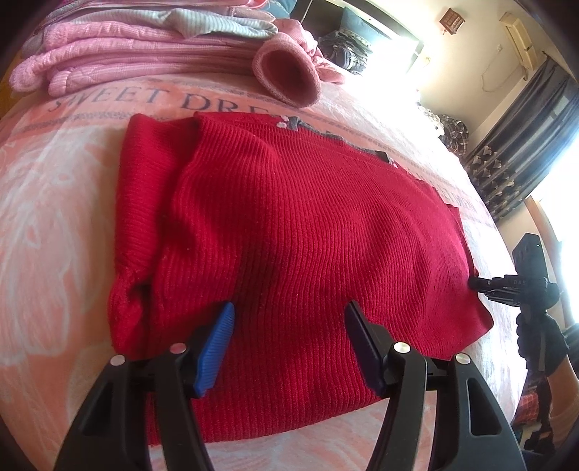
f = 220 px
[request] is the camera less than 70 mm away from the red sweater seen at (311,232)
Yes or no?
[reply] no
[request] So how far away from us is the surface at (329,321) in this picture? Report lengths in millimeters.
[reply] about 124 mm
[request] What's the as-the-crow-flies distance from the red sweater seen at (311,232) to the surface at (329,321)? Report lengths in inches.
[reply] about 2.2 in
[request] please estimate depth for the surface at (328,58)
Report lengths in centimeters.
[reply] about 83.3 cm
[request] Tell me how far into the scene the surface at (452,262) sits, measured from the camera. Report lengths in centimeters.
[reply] about 22.8 cm
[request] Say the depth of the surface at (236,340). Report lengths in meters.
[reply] about 0.105 m
